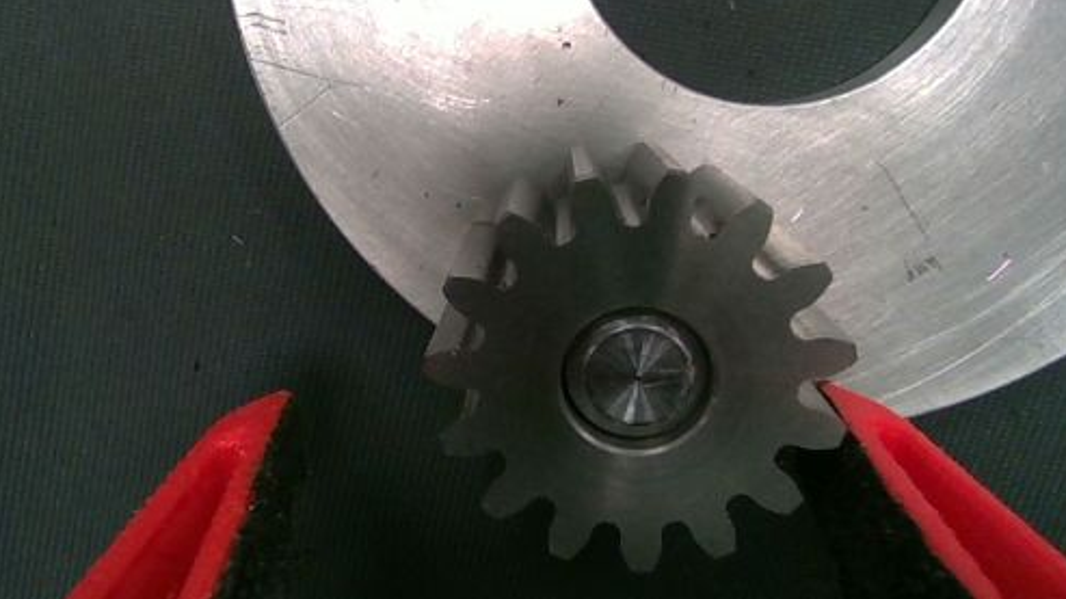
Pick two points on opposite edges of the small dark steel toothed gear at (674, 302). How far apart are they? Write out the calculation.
Real span ≈ 3.9 cm
Edge pixels: (549, 498), (746, 192)
Apparent span = sqrt((746 - 549)^2 + (498 - 192)^2) = 364 px
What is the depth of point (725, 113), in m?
0.11
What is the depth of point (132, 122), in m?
0.12
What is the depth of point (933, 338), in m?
0.11
